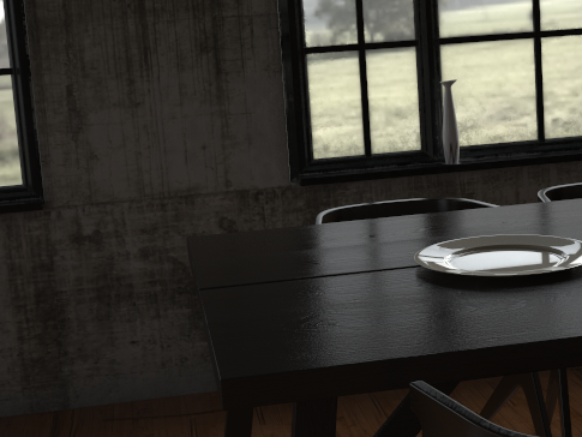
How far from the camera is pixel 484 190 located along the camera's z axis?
5.21m

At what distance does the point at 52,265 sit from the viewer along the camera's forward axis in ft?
16.3

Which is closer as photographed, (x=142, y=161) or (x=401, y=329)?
(x=401, y=329)

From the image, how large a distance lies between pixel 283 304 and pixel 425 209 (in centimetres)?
163

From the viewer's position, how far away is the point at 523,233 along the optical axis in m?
3.45

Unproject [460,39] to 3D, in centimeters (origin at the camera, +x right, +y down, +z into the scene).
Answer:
(83, -88, 516)

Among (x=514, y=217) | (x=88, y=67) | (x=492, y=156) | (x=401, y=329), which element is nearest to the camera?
(x=401, y=329)

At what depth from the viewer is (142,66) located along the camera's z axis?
16.0 ft

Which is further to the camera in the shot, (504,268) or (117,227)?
(117,227)

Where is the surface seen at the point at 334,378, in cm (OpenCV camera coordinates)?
(9, 34, 227)

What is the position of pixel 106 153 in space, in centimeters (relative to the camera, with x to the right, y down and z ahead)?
(-85, -30, 493)

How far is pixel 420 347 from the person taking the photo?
2349mm

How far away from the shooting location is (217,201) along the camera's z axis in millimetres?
5035

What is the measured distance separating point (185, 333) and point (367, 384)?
2.92 m

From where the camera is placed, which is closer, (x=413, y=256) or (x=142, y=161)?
(x=413, y=256)

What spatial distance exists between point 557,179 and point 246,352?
3.22m

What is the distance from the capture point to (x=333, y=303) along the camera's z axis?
277 centimetres

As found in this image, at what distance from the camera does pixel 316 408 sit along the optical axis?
2.39 metres

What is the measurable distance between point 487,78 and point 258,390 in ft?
10.9

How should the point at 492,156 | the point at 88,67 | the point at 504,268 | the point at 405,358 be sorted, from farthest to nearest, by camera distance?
the point at 492,156
the point at 88,67
the point at 504,268
the point at 405,358

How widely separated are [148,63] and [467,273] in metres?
2.45

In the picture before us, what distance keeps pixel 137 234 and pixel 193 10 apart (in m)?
1.08

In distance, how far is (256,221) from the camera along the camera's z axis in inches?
200
